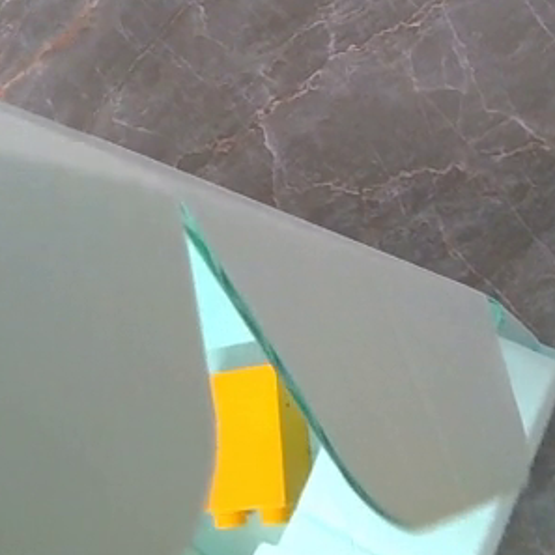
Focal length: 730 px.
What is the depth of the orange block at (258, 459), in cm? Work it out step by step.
True span ≈ 3.9 cm
Endpoints: (256, 510), (263, 366)
Span in pixels = √((263 - 256)² + (510 - 366)²) = 144 px
Depth = focal length × true span / span in pixels = 730 × 3.9 / 144 = 19.8 cm
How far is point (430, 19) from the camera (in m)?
0.228
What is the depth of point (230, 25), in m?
0.268
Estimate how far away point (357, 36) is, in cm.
23.9
